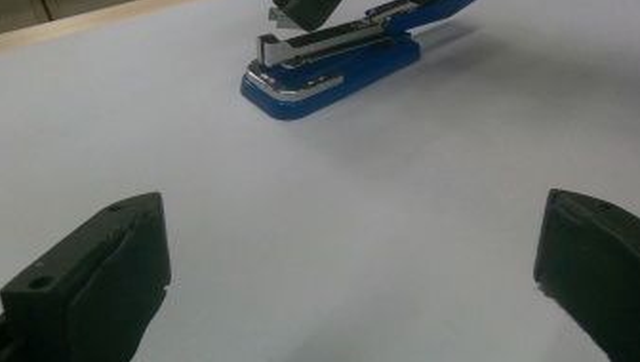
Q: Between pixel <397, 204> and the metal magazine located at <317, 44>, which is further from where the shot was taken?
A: metal magazine located at <317, 44>
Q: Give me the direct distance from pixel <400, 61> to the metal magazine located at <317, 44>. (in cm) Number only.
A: 7.1
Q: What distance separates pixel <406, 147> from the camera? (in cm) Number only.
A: 23.8
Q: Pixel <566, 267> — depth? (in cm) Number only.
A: 8.4
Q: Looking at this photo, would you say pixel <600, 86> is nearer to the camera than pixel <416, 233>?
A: no
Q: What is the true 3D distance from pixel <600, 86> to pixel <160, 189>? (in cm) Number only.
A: 30.1
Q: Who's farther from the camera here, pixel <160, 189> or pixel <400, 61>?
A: pixel <400, 61>
